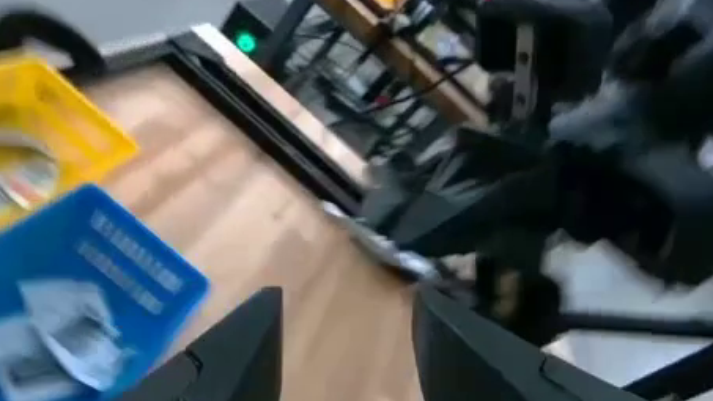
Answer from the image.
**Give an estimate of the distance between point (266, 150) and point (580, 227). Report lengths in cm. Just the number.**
43.3

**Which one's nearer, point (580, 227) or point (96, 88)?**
point (580, 227)

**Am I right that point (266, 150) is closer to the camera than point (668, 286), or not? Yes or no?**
No.

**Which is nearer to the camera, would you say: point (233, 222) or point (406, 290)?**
point (233, 222)

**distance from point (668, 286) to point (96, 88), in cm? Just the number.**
49.6

